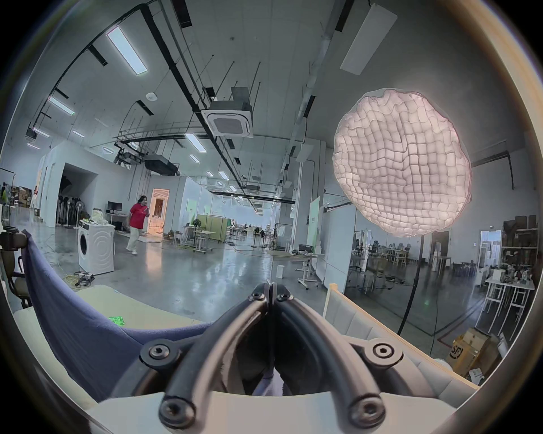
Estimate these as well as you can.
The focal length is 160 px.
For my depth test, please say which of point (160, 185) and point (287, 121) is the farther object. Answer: point (160, 185)
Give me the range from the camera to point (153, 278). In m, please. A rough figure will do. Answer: 2.4 m
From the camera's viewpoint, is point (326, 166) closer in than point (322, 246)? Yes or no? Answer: no
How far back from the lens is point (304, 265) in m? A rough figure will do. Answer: 4.7 m
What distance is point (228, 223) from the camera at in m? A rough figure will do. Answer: 7.3 m
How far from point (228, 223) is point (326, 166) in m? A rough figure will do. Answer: 5.3 m
